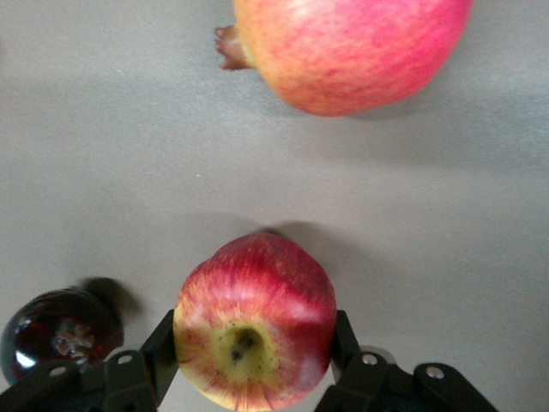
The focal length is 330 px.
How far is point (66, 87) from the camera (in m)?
0.18
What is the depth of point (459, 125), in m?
0.15
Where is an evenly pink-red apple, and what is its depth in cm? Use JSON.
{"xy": [352, 51], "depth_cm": 9.2}
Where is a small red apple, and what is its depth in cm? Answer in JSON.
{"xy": [255, 300], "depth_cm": 12.2}
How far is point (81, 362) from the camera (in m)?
0.18
